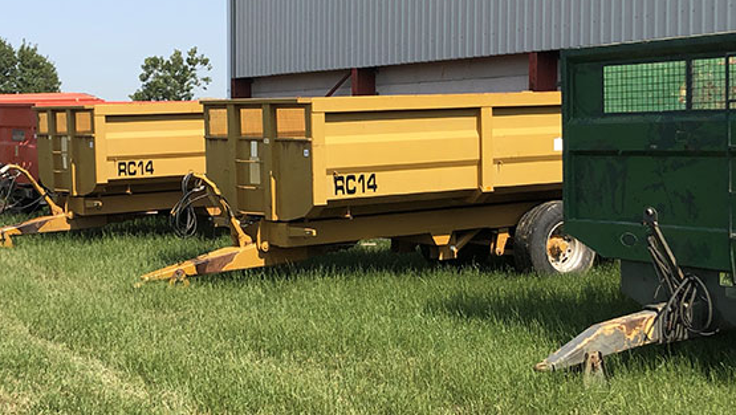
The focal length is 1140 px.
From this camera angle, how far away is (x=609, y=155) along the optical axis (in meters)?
7.36

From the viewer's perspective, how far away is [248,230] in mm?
10332

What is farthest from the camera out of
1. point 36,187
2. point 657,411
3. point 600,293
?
point 36,187

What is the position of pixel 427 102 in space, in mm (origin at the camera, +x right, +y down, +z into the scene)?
(522, -918, 9957)

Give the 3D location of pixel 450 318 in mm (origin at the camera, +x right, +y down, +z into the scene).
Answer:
(594, 806, 8260)

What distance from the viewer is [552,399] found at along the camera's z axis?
20.0 ft

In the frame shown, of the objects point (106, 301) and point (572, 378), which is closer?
point (572, 378)

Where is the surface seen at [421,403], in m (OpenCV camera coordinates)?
(0.28, 1.05, 6.11)

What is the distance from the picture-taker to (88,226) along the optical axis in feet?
45.5

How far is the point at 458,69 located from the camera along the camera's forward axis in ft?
69.3

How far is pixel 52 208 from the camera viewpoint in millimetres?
14205

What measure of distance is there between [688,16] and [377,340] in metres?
10.4

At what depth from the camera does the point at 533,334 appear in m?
7.66

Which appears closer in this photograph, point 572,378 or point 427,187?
point 572,378

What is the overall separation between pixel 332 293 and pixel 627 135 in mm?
3221

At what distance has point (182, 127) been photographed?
13672 mm

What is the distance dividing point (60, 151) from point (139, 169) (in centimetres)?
130

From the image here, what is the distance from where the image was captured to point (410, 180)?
9.97 metres

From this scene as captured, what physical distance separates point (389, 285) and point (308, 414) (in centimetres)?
386

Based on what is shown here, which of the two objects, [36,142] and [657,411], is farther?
[36,142]

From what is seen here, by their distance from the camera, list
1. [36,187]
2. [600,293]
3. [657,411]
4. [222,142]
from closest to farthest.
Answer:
[657,411], [600,293], [222,142], [36,187]

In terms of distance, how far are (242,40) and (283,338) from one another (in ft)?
65.9

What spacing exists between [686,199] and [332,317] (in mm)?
2873
